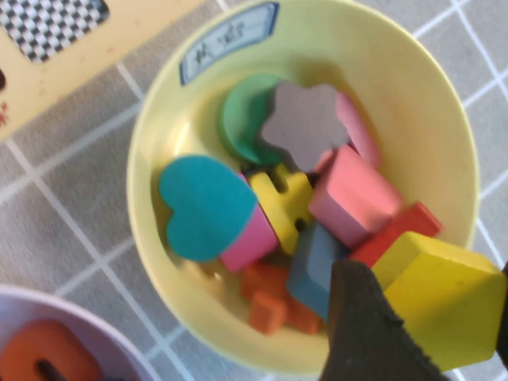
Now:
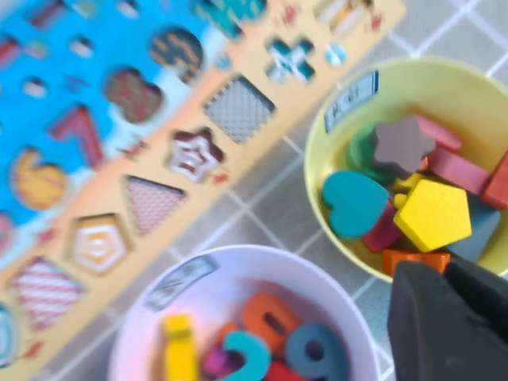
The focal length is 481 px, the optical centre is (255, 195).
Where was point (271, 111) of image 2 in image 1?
[102, 16]
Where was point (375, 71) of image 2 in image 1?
[275, 2]
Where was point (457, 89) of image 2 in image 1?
[389, 58]
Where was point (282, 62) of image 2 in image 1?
out of view
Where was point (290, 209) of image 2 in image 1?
[110, 185]
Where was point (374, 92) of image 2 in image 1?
[267, 34]
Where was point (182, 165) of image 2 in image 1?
out of view
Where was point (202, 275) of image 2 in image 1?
out of view
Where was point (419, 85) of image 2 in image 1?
[338, 37]
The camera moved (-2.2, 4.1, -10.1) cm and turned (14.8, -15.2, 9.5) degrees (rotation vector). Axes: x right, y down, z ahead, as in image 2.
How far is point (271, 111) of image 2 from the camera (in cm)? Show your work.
In image 1: (102, 16)
Lens distortion: small
Without the rotation = (102, 16) rotated by (-14.8, 15.2, -9.5) degrees = (224, 168)
Parallax in y = 168 − 111 = 57 px
Pixels from centre = 168 − 195 = -27 px
Depth = (focal length × move down − pixels from centre × move ahead) ÷ parallax = (481 × 4.1 − (-27) × (-10.1)) ÷ 57 = (1972.1 − 272.7) ÷ 57 = 1699.4 ÷ 57 = 29.8 cm
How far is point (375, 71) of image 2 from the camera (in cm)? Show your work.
In image 1: (275, 2)
Lens distortion: small
Without the rotation = (275, 2) rotated by (-14.8, 15.2, -9.5) degrees = (380, 120)
Parallax in y = 120 − 71 = 49 px
Pixels from centre = 120 − 195 = -75 px
Depth = (focal length × move down − pixels from centre × move ahead) ÷ parallax = (481 × 4.1 − (-75) × (-10.1)) ÷ 49 = (1972.1 − 757.5) ÷ 49 = 1214.6 ÷ 49 = 24.8 cm
